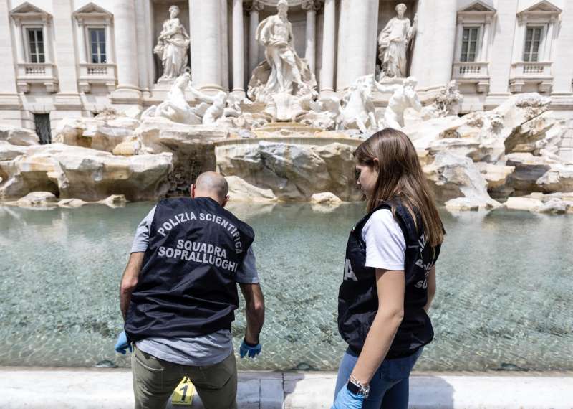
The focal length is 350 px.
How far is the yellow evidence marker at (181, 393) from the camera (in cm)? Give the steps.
Opposite edges: (184, 377), (184, 405)
Physical span across the view ≈ 10.5 cm
Span in pixels = 405 - 377 = 28 px
Distance = focal length × physical span / span in pixels = 350 × 10.5 / 28 = 131.2 cm
